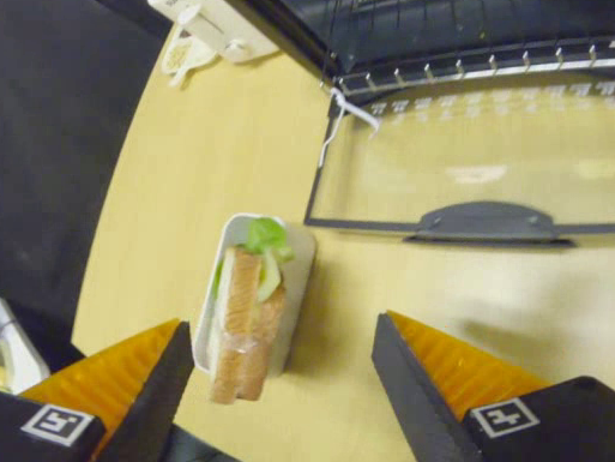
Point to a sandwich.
(248, 327)
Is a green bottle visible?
Nope
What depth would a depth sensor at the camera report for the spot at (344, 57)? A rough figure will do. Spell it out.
Two hundred seventy-three millimetres
